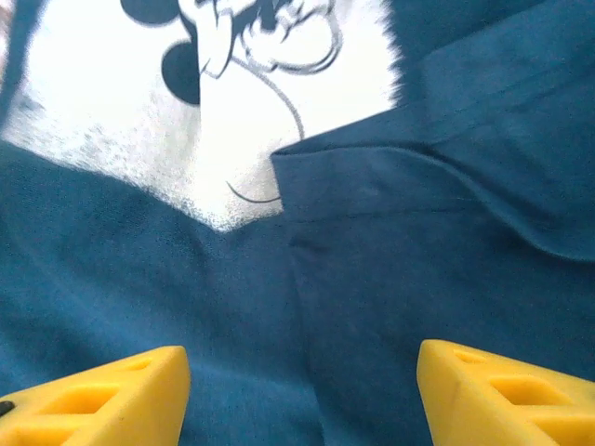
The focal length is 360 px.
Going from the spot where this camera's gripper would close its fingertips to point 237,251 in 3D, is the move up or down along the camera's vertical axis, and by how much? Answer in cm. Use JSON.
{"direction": "up", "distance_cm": 2.4}

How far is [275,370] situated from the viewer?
138 mm

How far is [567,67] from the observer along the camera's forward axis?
10.9 centimetres

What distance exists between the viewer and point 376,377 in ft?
0.403

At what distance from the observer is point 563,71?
10.9cm

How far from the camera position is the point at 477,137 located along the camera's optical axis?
11.8cm

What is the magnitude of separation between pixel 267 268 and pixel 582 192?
10.7cm

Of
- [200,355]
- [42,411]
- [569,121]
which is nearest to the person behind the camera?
[42,411]

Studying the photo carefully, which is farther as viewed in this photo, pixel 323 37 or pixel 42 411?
pixel 323 37

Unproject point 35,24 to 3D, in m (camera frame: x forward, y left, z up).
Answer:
(0.133, 0.097, 0.074)

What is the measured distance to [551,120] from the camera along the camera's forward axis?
11.2 centimetres

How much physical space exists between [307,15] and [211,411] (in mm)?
146

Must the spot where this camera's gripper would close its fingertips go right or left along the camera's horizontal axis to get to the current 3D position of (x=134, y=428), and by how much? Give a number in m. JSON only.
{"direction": "left", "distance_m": 0.031}

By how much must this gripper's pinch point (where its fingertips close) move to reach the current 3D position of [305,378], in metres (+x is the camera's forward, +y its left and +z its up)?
(0.043, -0.001, -0.023)

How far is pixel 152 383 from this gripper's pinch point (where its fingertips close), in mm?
37

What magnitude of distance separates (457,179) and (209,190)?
0.295 feet

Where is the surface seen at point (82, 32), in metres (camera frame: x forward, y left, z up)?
(0.135, 0.081, 0.072)

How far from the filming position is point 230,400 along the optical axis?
0.449 ft

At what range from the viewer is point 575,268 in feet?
0.369

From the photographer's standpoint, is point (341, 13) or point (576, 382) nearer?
point (576, 382)

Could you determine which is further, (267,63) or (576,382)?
(267,63)

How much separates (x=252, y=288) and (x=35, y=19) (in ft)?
0.422

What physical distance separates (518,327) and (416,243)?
0.042 metres

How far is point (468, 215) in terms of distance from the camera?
12.0cm

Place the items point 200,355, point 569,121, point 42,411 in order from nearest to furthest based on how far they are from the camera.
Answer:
point 42,411
point 569,121
point 200,355

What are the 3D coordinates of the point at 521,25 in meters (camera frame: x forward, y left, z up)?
(0.112, -0.069, 0.062)
